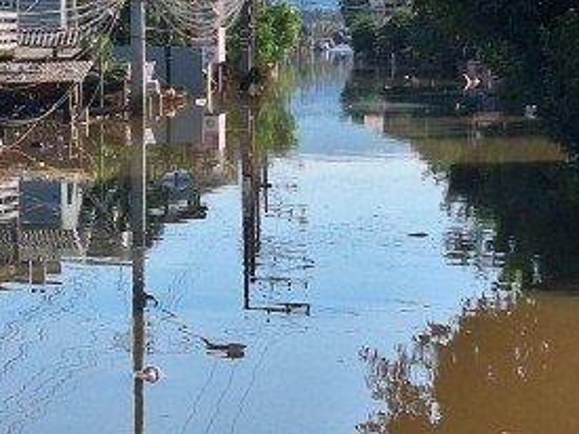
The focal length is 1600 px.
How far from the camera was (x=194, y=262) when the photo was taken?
18915 millimetres

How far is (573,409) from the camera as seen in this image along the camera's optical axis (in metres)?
11.7

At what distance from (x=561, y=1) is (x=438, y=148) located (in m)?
12.5

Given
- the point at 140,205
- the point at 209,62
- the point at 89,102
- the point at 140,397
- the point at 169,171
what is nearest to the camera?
the point at 140,397

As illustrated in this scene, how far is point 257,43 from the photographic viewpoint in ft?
237

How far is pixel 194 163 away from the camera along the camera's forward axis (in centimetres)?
3330

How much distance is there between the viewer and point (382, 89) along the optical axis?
7982 cm

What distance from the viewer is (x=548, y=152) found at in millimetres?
36754

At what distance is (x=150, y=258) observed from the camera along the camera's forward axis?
19.2 metres

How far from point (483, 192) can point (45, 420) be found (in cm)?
1769

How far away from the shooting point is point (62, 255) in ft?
63.2

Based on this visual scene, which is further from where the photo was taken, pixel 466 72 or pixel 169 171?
pixel 466 72

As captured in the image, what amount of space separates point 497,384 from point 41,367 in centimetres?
354

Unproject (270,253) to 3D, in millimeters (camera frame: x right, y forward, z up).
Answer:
(-237, 19571, -444)

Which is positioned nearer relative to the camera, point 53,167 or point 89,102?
point 53,167

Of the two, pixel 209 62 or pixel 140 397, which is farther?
pixel 209 62

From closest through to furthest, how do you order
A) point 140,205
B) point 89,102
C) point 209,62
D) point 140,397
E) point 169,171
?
point 140,397
point 140,205
point 169,171
point 89,102
point 209,62

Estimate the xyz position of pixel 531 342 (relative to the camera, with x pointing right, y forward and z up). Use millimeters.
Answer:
(2066, 14176, -1067)

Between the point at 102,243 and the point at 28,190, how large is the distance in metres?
6.69

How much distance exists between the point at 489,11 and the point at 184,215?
6.27 metres

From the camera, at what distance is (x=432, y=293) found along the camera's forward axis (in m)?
16.8

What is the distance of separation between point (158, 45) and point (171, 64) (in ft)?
4.18

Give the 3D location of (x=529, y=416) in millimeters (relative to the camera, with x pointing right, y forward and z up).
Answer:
(1656, 11507, -1376)
